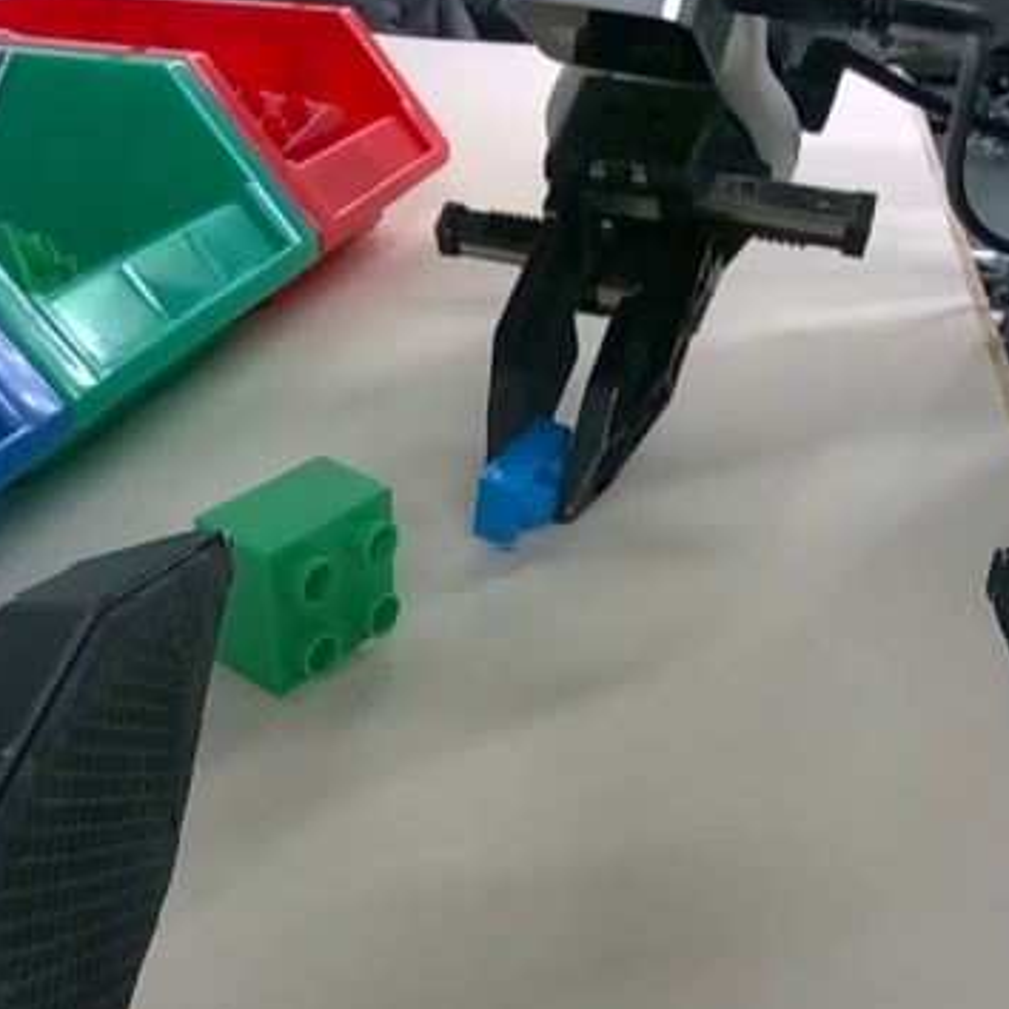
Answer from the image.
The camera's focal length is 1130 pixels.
Before the grasp: does the small blue block at (517, 500) fit within a 0.7 cm grip aperture? Yes or no?

No

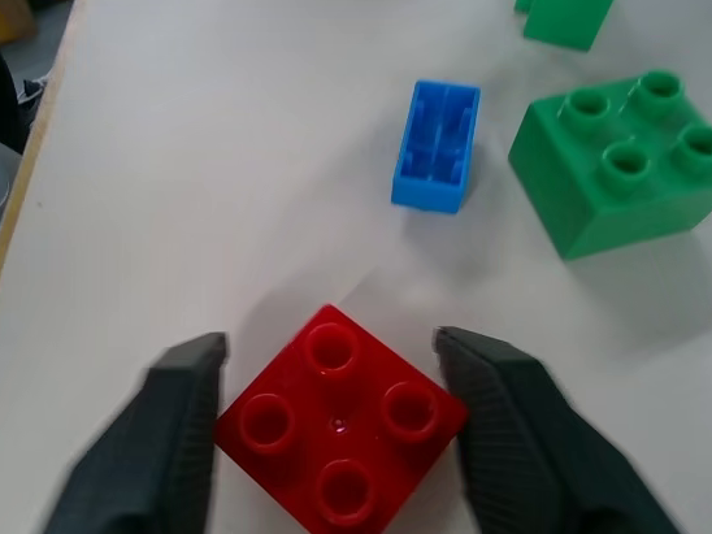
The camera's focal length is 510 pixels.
Before the grasp: does the red block at (339, 428) fit within a 1 cm grip aperture? Yes or no?

No

